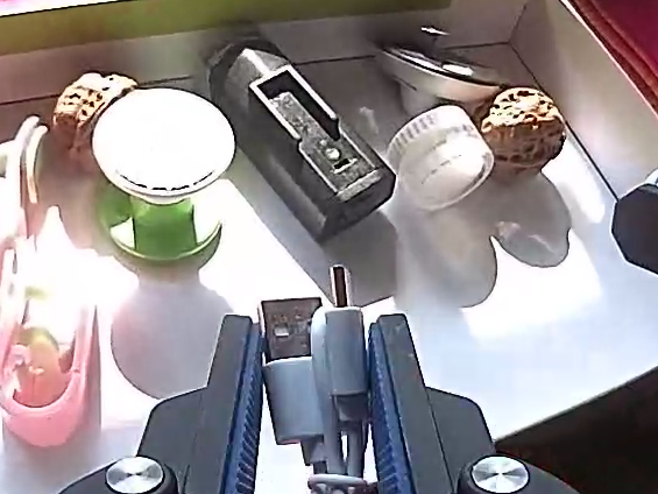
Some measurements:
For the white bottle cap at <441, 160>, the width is 28 mm.
